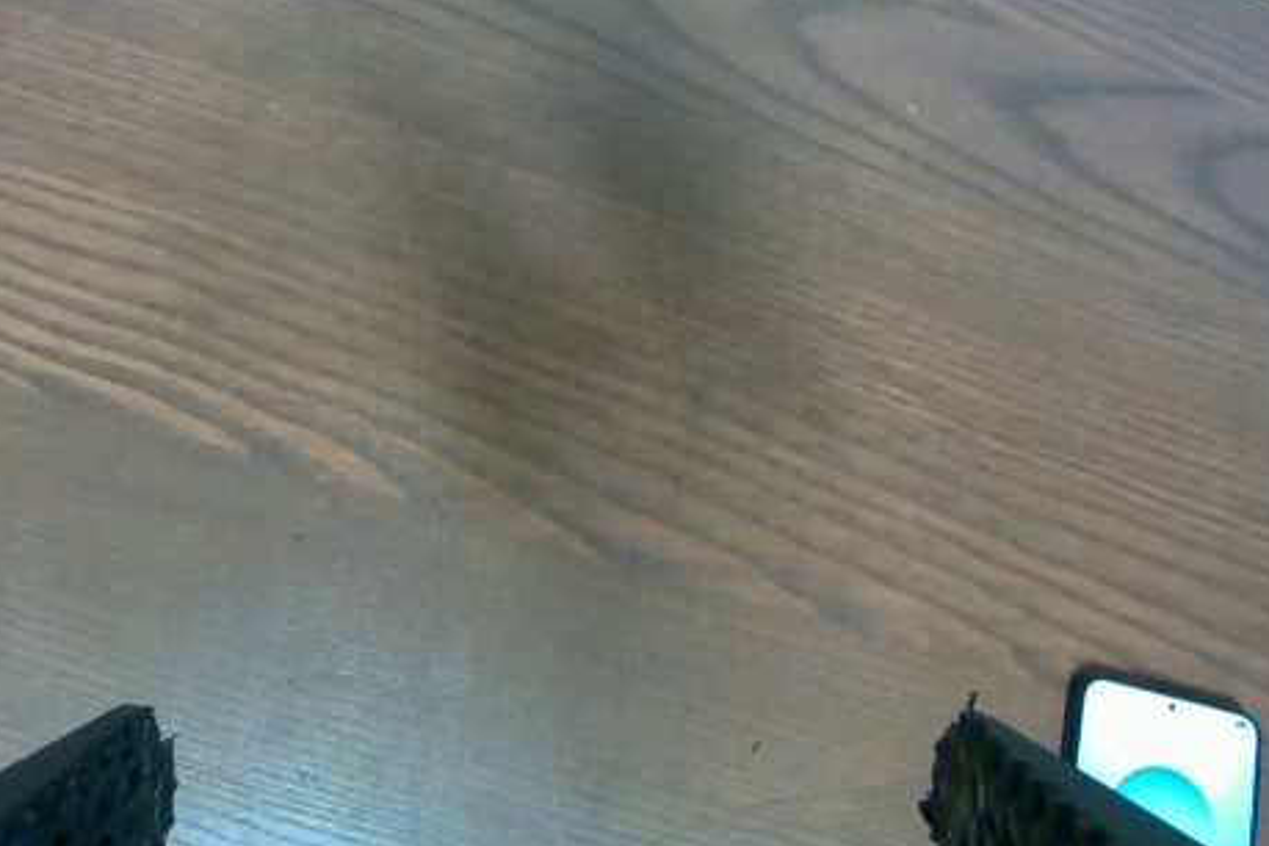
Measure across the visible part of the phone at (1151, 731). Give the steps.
Physical span ≈ 8.1 cm
Edge pixels: (1070, 682), (1259, 797)
Apparent span = √((1259 − 1070)² + (797 − 682)²) = 221 px
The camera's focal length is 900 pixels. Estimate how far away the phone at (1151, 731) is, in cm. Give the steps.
Depth = focal length × physical span / apparent span = 900 × 8.1 / 221 = 33.0 cm
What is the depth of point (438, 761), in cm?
31.5
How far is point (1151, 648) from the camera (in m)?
0.356
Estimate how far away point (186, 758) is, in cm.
30.5
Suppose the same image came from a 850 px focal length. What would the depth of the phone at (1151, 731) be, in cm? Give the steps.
Depth = focal length × physical span / apparent span = 850 × 8.1 / 221 = 31.2 cm
